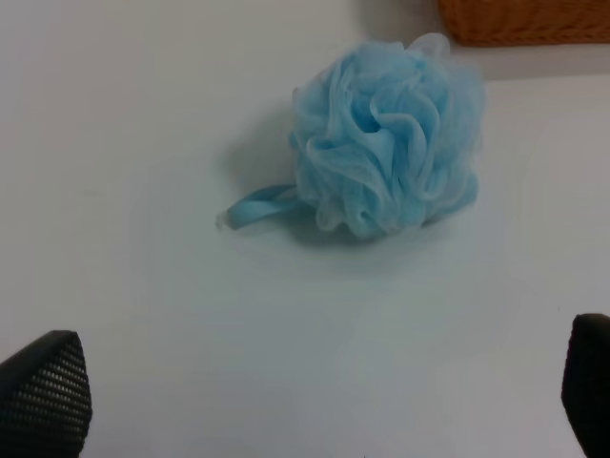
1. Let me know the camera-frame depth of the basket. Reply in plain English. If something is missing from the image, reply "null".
The distance between the lens and the basket is 49.7 centimeters.
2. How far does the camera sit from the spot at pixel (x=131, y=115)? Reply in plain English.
In this image, the depth of the spot at pixel (x=131, y=115) is roughly 48.8 centimeters.
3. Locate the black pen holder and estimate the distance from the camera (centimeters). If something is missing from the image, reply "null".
null
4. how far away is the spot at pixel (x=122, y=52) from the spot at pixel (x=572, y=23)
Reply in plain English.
Measured in 3D, the distance from the spot at pixel (x=572, y=23) to the spot at pixel (x=122, y=52) is 39.6 centimeters.
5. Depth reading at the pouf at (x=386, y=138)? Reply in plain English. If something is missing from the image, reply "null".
Relative to the camera, the pouf at (x=386, y=138) sits at a depth of 35.3 centimeters.
